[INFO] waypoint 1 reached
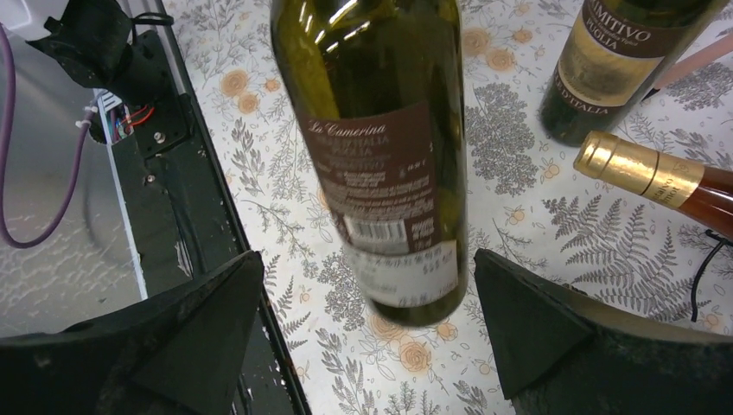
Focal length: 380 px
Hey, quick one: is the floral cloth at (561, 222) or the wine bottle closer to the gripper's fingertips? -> wine bottle
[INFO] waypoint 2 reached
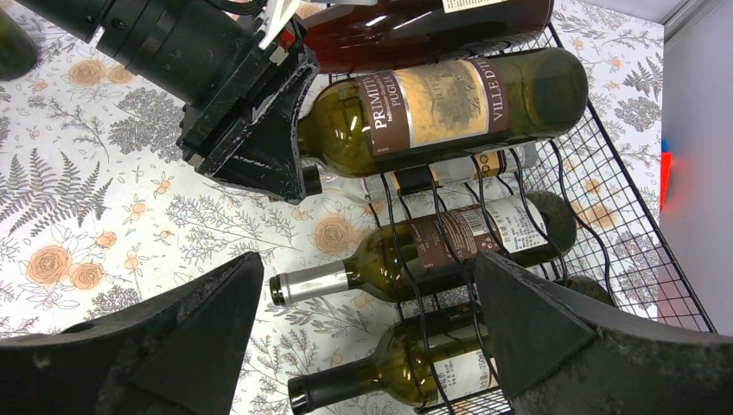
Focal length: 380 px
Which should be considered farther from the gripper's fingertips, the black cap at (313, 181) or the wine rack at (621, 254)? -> wine rack
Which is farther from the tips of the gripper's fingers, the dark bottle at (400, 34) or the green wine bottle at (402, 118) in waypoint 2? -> dark bottle
